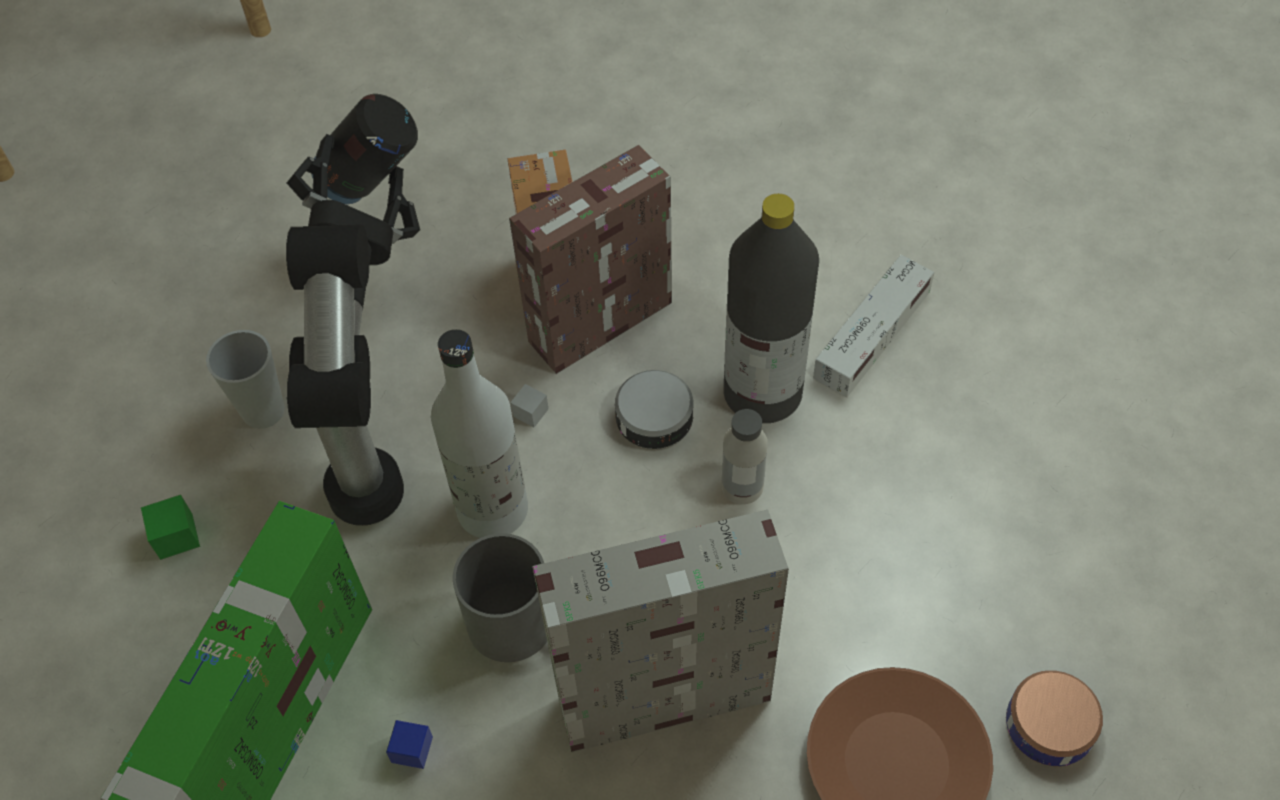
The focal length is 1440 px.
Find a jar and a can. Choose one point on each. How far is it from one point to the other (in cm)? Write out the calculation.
Jar: at (368, 147), depth ~ 151.4 cm
Can: at (654, 409), depth ~ 154.7 cm
Offset in the image plane ~ 40.7 cm
Depth offset = 154.7 - 151.4 = 3.3 cm
Total distance = sqrt(offset in the image plane**2 + depth offset**2) = sqrt(40.7**2 + 3.3**2) = 40.8 cm
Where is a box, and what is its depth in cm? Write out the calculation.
Location: (595, 257)
Opposite edges: (522, 301), (670, 217)
Span in the image = sqrt((670 - 522)**2 + (301 - 217)**2) = 170 px
True span ~ 18.3 cm
Depth = focal length * true span / span in the image = 1440 * 18.3 / 170 = 155.0 cm
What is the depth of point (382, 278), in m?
1.70
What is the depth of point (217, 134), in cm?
183.1
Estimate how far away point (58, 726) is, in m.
1.41
